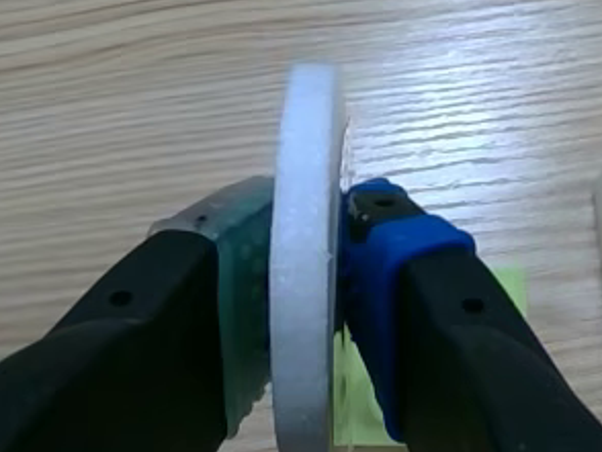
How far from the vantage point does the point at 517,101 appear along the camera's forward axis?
0.646 ft

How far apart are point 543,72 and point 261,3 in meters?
0.077

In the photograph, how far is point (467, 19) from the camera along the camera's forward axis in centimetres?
20.7

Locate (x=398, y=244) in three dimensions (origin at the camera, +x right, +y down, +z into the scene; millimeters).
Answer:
(12, 2, 100)

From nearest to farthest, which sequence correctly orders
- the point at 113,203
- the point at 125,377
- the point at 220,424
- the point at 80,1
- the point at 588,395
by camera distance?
the point at 125,377 → the point at 220,424 → the point at 588,395 → the point at 113,203 → the point at 80,1

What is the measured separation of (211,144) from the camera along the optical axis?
0.657 feet

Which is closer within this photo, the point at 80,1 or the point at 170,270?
the point at 170,270

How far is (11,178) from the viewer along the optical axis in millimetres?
202

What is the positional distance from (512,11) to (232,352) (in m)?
0.140

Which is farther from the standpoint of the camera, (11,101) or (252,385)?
(11,101)

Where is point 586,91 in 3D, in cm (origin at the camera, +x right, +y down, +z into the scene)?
(7.3, -3.4, 19.6)

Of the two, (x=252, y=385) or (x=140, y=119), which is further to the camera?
(x=140, y=119)

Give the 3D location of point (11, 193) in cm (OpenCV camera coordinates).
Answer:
(-6.9, -0.8, 20.1)

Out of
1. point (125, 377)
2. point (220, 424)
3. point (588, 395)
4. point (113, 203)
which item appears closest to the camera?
point (125, 377)

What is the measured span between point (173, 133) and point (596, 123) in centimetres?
10.5

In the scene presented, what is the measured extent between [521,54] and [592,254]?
0.057 meters

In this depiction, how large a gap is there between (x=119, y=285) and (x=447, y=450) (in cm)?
4.1

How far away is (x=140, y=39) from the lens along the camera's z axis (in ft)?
0.702

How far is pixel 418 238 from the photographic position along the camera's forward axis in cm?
10.0

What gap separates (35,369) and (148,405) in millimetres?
15

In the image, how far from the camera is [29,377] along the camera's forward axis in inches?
2.98

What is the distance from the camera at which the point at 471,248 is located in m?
0.099

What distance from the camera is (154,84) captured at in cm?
20.8
